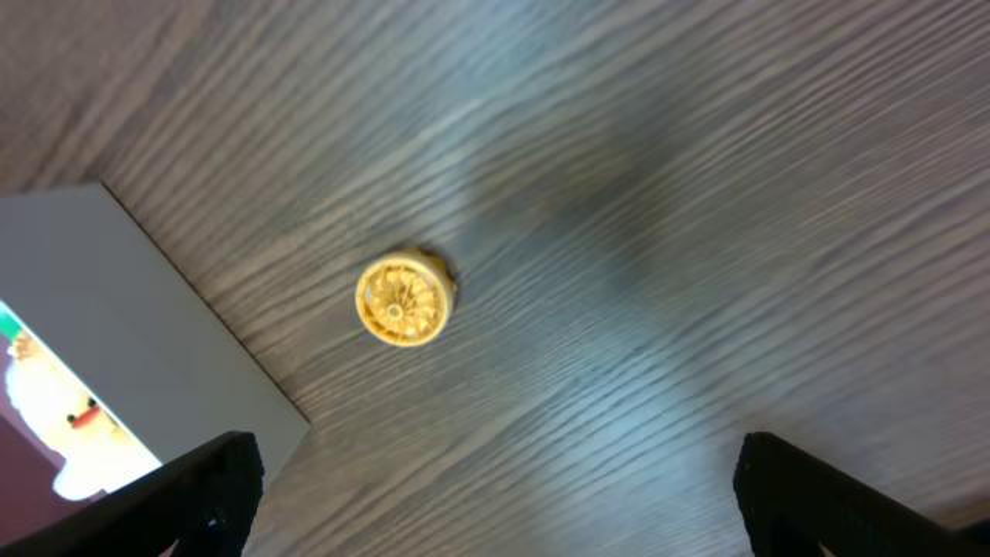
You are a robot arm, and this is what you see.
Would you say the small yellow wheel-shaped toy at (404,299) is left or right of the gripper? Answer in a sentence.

In this image, the small yellow wheel-shaped toy at (404,299) sits on the gripper's left.

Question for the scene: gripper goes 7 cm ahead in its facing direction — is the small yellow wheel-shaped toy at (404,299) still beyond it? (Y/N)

Y.

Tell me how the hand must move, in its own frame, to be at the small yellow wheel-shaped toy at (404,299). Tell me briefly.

It's 4.6 cm left, 5.0 cm down and 16.4 cm forward.

